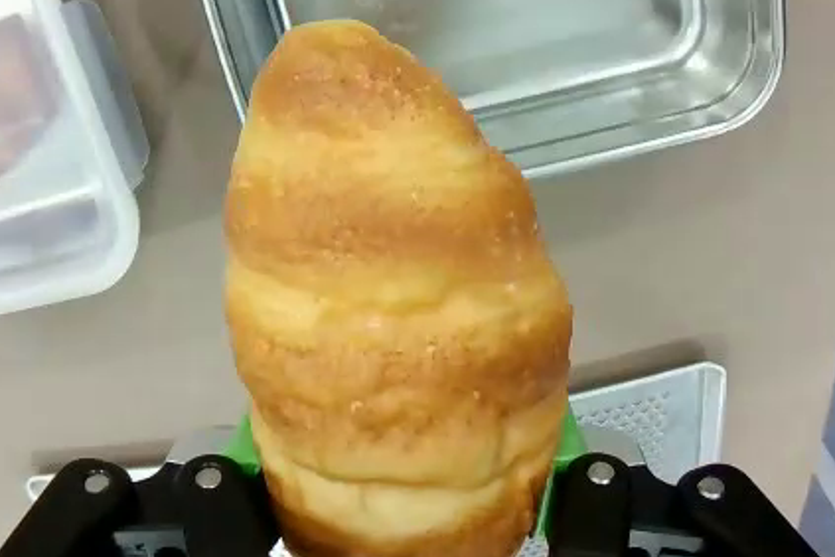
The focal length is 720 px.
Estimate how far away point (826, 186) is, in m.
0.310
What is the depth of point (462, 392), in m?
0.092
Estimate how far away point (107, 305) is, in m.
0.318
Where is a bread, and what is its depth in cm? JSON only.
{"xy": [393, 340], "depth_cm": 9.0}
